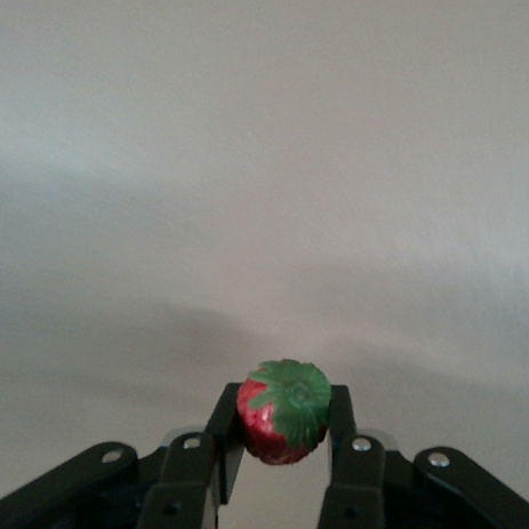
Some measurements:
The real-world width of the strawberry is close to 1.1 inches.
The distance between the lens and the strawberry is 5.0 inches.
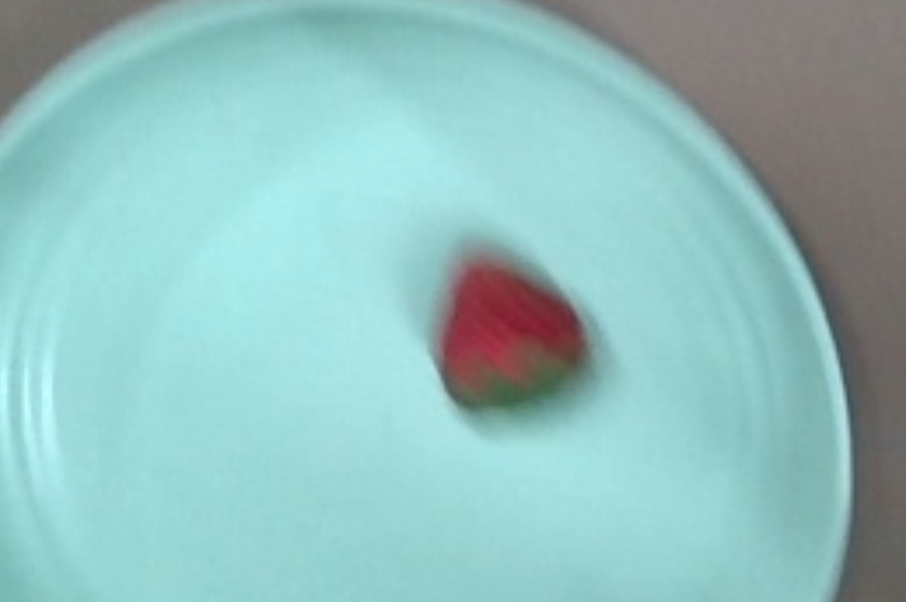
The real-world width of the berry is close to 1.2 inches.
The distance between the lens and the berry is 11.0 inches.
